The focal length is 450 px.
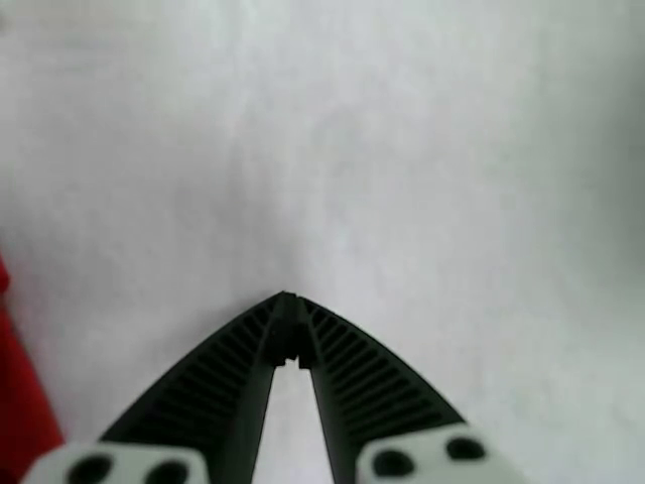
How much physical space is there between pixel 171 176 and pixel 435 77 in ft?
0.25

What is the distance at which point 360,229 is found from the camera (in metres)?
0.12

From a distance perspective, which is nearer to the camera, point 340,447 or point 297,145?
point 340,447

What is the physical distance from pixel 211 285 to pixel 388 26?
8.4 centimetres

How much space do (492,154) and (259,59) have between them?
0.07 metres

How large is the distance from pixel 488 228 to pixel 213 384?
0.08 metres

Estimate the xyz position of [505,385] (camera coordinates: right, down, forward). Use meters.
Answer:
(0.051, 0.041, 0.128)

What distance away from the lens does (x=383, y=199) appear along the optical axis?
0.401 feet

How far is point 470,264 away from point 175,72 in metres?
0.09

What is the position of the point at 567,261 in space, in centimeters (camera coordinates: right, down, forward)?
(6.6, 0.6, 12.2)

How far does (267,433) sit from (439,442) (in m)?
0.07

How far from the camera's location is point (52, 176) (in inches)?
5.04

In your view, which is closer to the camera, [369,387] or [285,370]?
[369,387]

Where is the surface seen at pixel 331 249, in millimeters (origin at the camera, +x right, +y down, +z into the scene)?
(2, 2, 126)

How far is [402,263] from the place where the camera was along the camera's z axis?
12.5 centimetres

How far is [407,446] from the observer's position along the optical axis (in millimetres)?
76

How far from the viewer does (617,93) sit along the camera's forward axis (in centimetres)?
11.4

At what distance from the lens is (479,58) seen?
0.12m

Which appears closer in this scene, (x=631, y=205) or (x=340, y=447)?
(x=340, y=447)

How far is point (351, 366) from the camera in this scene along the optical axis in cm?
9.9

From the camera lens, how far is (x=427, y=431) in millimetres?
82
